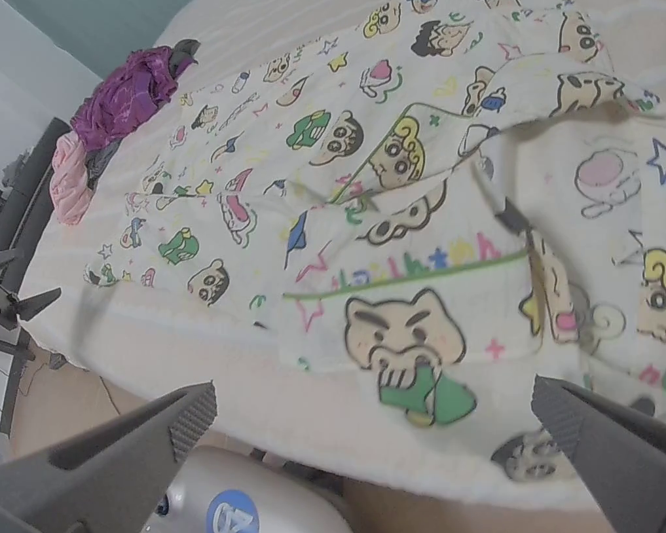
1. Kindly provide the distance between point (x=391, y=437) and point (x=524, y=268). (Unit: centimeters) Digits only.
11.6
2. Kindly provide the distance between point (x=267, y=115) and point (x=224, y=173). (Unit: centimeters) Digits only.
7.9
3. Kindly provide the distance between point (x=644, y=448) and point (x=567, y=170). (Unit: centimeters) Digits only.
15.7
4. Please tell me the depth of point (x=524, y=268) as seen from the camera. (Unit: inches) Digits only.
4.4
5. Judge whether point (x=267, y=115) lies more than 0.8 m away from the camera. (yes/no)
No.
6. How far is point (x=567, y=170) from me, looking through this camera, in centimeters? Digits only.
15.4
